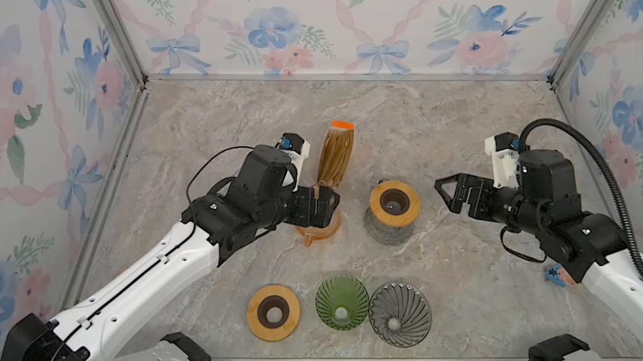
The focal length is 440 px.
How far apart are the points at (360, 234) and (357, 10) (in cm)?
56.0
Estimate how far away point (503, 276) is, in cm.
88.8
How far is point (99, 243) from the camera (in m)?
0.944
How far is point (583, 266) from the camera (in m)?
0.535
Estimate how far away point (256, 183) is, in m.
0.597
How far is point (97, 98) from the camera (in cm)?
106.7
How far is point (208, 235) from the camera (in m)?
0.537
